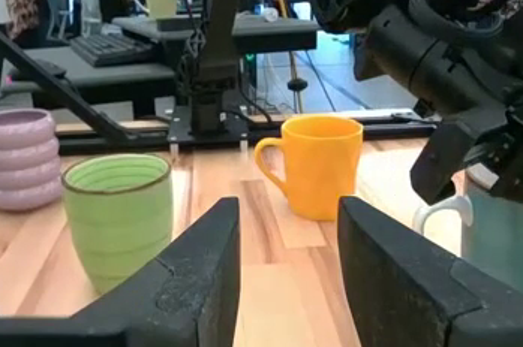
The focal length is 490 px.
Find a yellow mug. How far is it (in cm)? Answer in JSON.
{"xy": [319, 144], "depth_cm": 50.4}
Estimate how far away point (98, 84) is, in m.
1.030
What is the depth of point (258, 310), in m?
0.389
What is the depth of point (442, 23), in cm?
30.9
